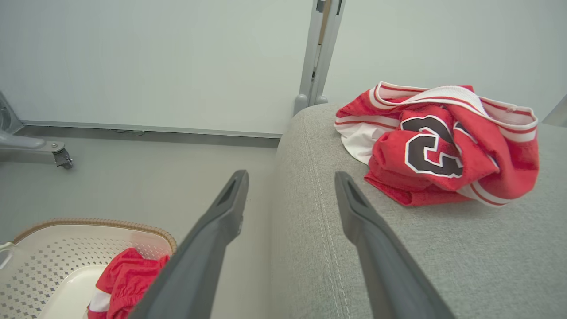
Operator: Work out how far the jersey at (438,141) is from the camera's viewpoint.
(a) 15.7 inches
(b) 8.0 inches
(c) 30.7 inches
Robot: b
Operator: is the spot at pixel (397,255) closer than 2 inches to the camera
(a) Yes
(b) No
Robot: b
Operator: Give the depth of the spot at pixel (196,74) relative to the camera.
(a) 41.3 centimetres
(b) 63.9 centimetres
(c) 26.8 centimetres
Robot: b
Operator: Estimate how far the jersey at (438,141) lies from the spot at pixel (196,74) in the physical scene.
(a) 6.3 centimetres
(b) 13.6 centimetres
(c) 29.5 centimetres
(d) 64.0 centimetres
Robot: d
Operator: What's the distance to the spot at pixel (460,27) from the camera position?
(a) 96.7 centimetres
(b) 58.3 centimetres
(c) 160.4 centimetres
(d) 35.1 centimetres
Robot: b
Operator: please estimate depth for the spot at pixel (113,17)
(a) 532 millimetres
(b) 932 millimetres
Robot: a
